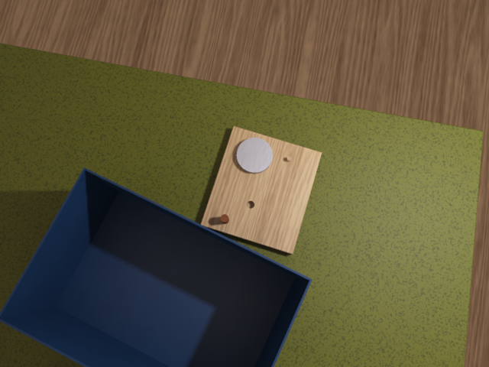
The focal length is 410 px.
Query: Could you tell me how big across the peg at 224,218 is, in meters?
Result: 0.011 meters
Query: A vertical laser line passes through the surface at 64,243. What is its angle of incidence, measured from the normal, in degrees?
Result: 90°
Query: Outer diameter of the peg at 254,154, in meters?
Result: 0.051 meters
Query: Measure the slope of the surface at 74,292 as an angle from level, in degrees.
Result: 0°
